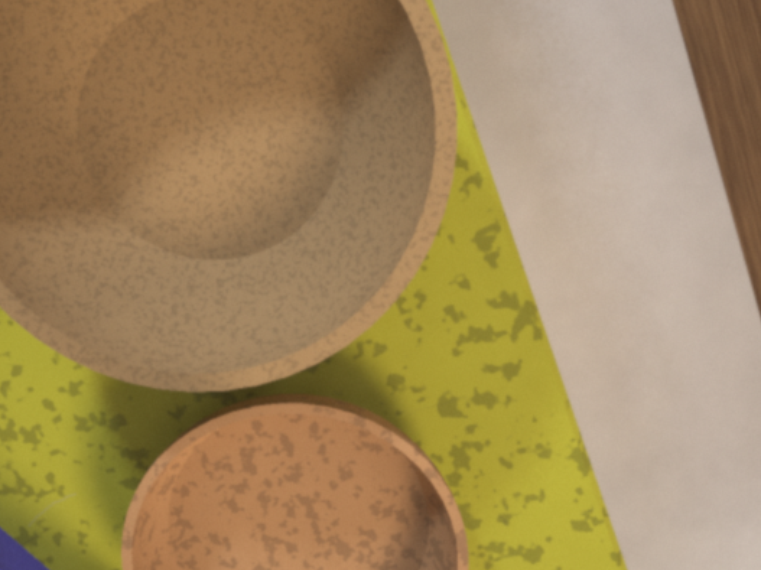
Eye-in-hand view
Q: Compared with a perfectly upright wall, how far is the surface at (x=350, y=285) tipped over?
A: Around 29°.
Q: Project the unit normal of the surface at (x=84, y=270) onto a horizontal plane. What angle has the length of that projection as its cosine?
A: Around 42°.
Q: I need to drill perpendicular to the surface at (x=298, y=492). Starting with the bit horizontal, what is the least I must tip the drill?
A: Around 90°.
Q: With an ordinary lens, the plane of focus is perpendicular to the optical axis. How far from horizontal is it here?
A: Around 16°.
